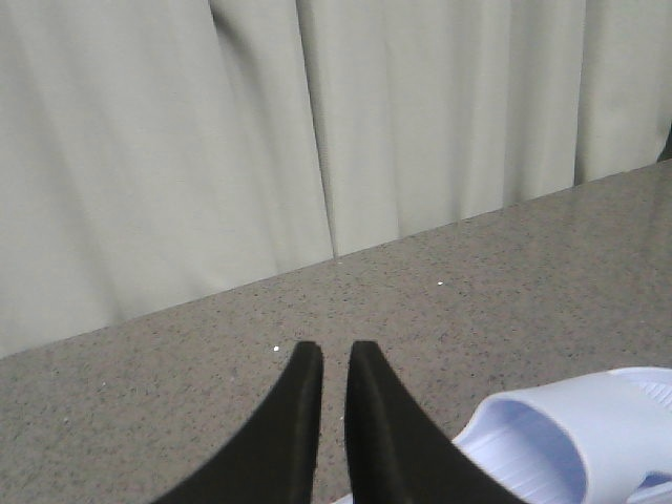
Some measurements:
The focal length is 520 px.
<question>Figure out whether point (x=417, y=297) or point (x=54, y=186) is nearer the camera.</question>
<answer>point (x=54, y=186)</answer>
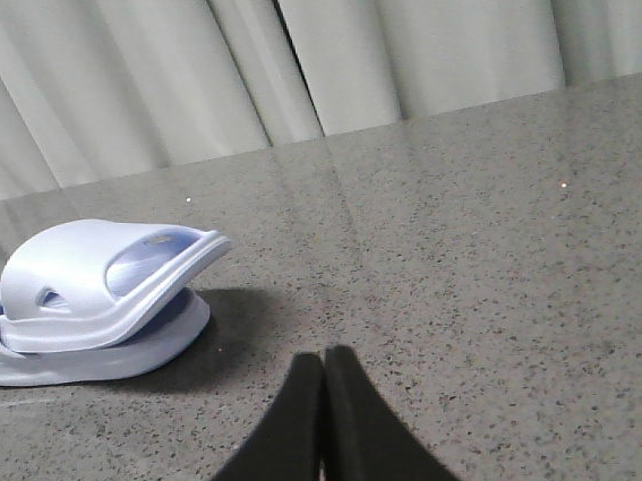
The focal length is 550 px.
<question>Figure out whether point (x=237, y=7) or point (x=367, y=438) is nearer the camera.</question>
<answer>point (x=367, y=438)</answer>
